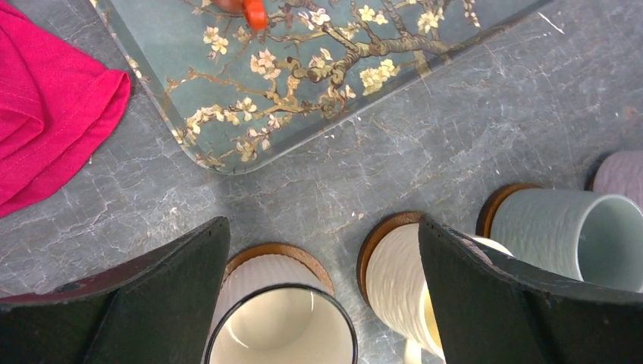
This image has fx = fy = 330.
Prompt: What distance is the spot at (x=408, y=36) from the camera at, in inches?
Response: 12.5 in

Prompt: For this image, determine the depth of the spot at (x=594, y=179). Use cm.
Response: 38.4 cm

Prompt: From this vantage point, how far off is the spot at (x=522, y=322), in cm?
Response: 7.1 cm

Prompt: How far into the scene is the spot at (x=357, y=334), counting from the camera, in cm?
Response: 30.7 cm

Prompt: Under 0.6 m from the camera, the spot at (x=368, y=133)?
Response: Yep

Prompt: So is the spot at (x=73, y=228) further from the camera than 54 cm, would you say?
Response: Nope

